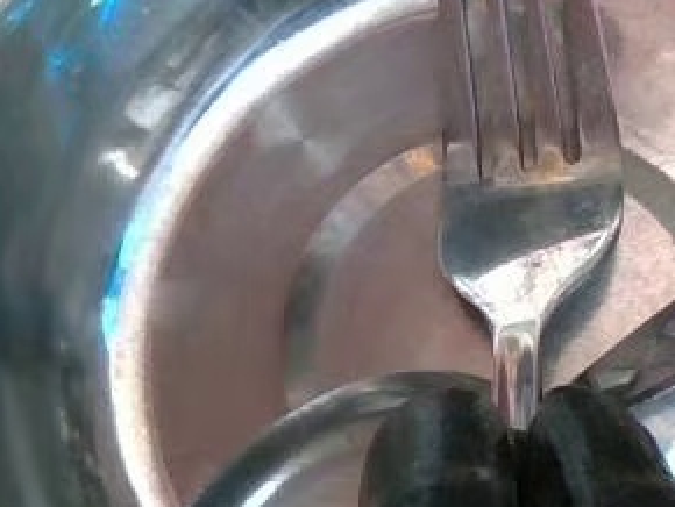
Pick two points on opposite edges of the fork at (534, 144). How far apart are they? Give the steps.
Physical size: about 2.6 cm
Opposite edges: (443, 146), (620, 144)
Size in the image = sqrt((620 - 443)^2 + (146 - 144)^2) = 177 px
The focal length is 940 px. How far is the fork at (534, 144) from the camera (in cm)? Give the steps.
Distance = focal length * physical size / size in the image = 940 * 2.6 / 177 = 13.8 cm
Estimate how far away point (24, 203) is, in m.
0.133
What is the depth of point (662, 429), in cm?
12.5
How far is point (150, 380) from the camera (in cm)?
14.4
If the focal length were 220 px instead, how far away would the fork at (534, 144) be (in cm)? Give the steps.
Distance = focal length * physical size / size in the image = 220 * 2.6 / 177 = 3.2 cm
